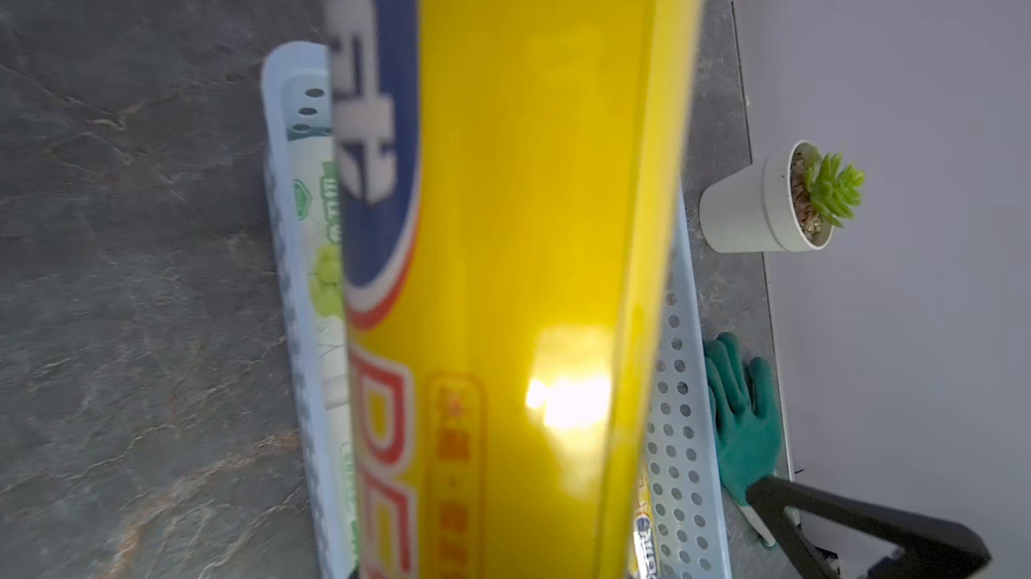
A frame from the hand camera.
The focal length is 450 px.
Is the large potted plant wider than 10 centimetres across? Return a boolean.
False
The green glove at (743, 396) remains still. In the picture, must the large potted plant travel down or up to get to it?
down
